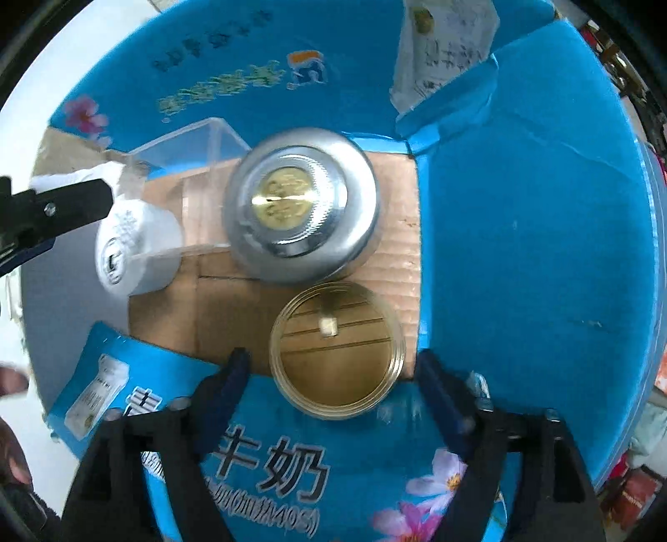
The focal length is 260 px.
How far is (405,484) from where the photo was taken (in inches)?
3.69

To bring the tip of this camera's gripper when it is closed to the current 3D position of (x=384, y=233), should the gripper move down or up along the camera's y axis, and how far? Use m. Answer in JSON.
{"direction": "up", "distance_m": 0.062}

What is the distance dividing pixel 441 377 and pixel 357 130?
0.122m

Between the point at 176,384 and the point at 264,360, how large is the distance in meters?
0.072

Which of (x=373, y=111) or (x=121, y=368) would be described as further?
(x=121, y=368)

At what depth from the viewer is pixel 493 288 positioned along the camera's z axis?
0.091m

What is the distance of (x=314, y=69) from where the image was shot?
0.081 meters

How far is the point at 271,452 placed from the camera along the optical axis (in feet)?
0.381

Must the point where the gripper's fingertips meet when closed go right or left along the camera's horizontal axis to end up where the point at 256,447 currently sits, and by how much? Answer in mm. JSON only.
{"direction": "left", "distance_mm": 43}

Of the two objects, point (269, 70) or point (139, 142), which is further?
point (139, 142)

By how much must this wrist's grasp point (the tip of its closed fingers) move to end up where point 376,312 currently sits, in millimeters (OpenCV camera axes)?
(21, -22, -4)

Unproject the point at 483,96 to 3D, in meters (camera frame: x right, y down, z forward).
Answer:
(0.065, -0.079, 0.073)

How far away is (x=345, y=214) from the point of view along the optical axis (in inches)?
3.13

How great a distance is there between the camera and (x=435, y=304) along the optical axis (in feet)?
0.420

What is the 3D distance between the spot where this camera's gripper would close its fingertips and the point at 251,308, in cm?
5.8

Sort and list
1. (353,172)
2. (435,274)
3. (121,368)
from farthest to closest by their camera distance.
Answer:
(121,368)
(435,274)
(353,172)

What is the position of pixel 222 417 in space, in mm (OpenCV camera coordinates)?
(-38, 48, 77)

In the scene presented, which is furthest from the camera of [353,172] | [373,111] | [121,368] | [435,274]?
[121,368]

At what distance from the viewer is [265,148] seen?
0.276 feet

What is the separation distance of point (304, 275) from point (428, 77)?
0.097 meters

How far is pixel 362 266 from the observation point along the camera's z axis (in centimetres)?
13.5

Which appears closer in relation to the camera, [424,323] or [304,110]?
[304,110]

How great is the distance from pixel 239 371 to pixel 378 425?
3.14 inches

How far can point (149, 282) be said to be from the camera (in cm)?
13.5

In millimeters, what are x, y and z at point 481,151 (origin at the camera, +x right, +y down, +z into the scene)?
(66, -58, 88)

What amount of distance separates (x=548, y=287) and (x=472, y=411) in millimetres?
49

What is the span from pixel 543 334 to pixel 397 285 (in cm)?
7.8
